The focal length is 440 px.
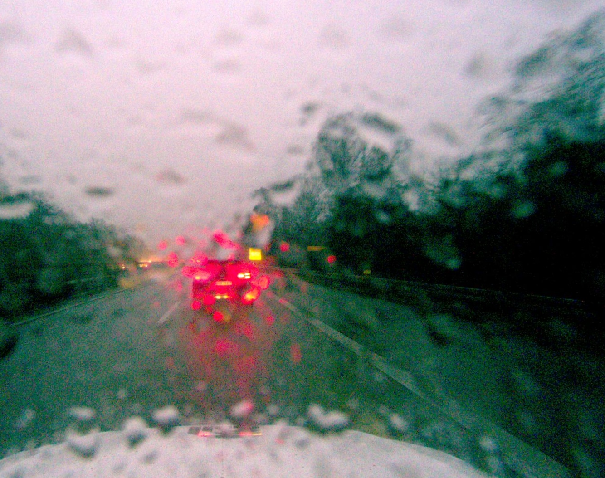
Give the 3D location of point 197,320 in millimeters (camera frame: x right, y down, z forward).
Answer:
(-2891, 2189, 11503)

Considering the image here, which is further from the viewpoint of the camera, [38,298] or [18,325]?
[38,298]

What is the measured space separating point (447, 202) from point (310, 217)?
3549cm

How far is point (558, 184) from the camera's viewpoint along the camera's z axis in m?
8.23

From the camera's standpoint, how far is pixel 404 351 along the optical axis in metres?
7.53

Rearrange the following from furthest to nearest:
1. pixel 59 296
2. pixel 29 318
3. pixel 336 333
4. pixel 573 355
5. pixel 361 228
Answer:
pixel 361 228 → pixel 59 296 → pixel 29 318 → pixel 336 333 → pixel 573 355

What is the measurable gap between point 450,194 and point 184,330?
2316 inches

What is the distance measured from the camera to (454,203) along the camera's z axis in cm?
6519

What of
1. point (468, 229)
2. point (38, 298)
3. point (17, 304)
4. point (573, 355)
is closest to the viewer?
point (573, 355)

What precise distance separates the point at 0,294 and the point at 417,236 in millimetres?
22762

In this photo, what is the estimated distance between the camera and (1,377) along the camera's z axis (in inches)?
201

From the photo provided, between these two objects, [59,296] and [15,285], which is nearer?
[15,285]

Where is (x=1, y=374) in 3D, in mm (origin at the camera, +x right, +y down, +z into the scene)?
(-4001, 1787, 5134)

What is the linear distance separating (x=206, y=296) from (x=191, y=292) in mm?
444

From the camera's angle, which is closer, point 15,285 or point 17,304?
point 17,304

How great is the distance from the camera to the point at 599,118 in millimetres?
7958

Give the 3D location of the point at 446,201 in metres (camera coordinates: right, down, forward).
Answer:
(18.89, -4.93, 65.64)

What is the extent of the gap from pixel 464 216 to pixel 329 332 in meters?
13.5

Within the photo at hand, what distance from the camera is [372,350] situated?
293 inches

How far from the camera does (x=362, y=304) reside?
2032 cm

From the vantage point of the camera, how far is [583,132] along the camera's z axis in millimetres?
8095

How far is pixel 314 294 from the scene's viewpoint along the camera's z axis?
115 feet

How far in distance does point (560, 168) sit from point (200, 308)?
27.0 ft
